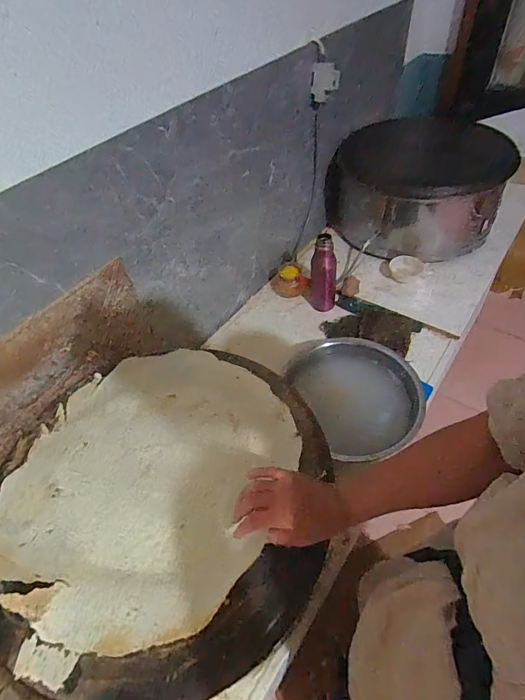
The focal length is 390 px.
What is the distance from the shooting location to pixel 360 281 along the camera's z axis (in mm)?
1289

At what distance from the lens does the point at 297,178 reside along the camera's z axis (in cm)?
125.5

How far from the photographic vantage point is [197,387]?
28.61 inches

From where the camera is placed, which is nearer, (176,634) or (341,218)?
(176,634)

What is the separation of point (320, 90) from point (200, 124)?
46.6cm

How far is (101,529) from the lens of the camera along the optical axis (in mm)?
587

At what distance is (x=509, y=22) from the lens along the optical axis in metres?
1.38

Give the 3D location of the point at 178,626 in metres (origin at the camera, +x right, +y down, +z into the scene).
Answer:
(-0.103, 0.338, 0.488)

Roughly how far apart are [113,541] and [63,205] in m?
0.56

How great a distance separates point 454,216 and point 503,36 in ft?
2.63

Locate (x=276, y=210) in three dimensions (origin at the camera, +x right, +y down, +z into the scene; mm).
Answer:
(45, -440, 1219)

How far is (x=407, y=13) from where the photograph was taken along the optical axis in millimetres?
1258

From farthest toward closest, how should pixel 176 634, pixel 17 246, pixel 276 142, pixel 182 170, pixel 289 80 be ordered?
pixel 276 142
pixel 289 80
pixel 182 170
pixel 17 246
pixel 176 634

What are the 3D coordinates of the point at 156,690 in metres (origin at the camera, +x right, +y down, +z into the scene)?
(-0.125, 0.402, 0.474)

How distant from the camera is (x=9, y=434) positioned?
80.4cm

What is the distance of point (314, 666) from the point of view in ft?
3.53

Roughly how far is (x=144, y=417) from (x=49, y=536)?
0.718 feet

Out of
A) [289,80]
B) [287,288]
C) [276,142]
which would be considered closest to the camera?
[289,80]

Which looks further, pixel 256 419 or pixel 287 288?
pixel 287 288

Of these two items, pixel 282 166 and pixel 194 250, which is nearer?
pixel 194 250

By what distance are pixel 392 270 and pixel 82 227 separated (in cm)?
92.3

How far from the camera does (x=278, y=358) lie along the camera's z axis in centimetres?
114.0

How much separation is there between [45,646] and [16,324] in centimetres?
50.3
